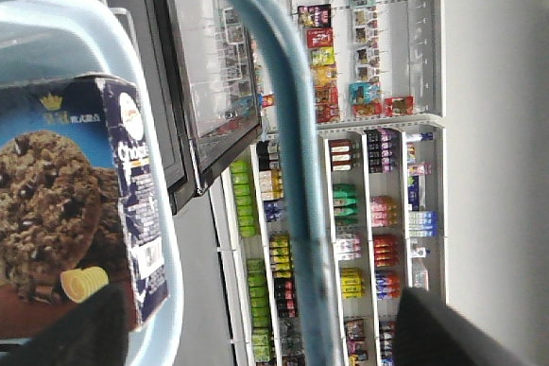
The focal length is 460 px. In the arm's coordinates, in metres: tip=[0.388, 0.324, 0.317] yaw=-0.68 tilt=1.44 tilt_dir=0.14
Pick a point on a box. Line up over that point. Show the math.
Box: pixel (68, 222)
Spot straight below the gripper: (269, 316)
Error right in the image ≈ 0.076 m (measured in the arm's xy plane; from this camera angle, the point appears left of the landing spot)
Error up in the image ≈ 0.064 m
Image right, in the arm's axes = (cos(yaw), sin(yaw)) = (cos(-0.68), sin(-0.68)) = (0.778, -0.629)
Image up, in the arm's axes = (-sin(yaw), cos(yaw)) = (0.629, 0.778)
Move = error right · image right + error up · image up = 0.076 · (0.778, -0.629) + 0.064 · (0.629, 0.778) = (0.099, 0.002) m
Goal = tip + move = (0.388, 0.324) + (0.099, 0.002) = (0.487, 0.326) m
Length of the move = √(0.099² + 0.002²) = 0.099 m
Lined up to begin with (within 0.02 m)? 0.099 ≥ 0.02, so no
